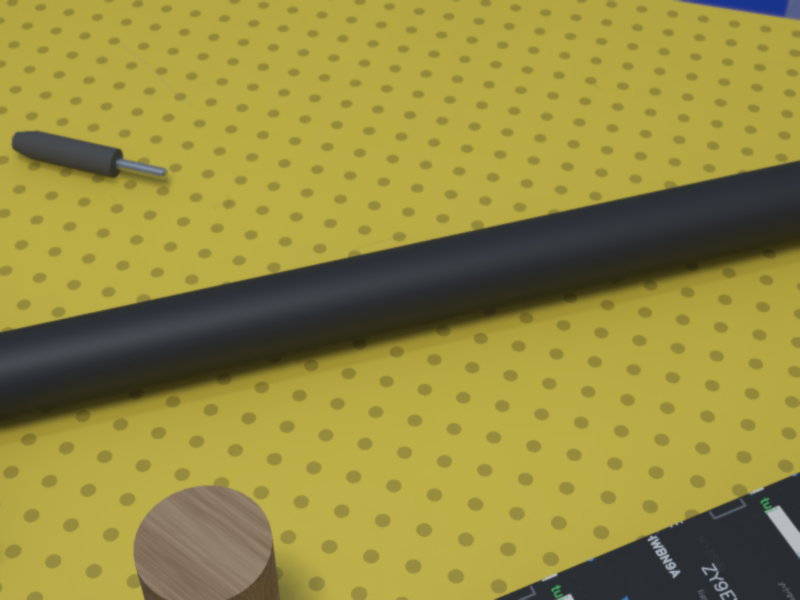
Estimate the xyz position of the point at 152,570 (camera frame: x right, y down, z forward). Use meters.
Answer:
(-0.054, 0.059, 0.307)

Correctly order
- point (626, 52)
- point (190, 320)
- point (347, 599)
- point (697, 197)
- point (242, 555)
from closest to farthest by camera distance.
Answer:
1. point (242, 555)
2. point (347, 599)
3. point (190, 320)
4. point (697, 197)
5. point (626, 52)

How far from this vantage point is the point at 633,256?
0.421 m

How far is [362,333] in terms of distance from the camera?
1.343 ft

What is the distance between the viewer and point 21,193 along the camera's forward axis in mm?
464

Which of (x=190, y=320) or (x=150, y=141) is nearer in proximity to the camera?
(x=190, y=320)

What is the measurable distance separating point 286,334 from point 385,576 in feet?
0.251

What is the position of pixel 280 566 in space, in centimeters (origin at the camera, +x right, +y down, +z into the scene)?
(-3.2, 7.1, 37.1)

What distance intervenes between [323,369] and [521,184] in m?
0.101

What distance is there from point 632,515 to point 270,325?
0.375 ft

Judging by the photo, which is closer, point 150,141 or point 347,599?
point 347,599

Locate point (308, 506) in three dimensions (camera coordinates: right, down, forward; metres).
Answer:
(-0.025, 0.057, 0.383)

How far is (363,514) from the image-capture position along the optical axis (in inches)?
15.01

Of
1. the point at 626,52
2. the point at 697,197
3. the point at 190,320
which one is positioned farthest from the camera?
the point at 626,52

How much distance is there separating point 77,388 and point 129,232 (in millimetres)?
77

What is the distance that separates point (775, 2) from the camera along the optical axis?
172.0 centimetres

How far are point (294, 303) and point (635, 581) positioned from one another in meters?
0.124

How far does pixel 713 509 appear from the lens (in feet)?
1.188

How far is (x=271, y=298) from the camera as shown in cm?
40.0

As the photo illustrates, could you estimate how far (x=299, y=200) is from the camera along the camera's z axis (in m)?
0.462

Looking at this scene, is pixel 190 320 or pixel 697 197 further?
pixel 697 197

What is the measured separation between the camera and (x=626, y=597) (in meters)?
0.344

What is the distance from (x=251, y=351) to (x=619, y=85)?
182 mm
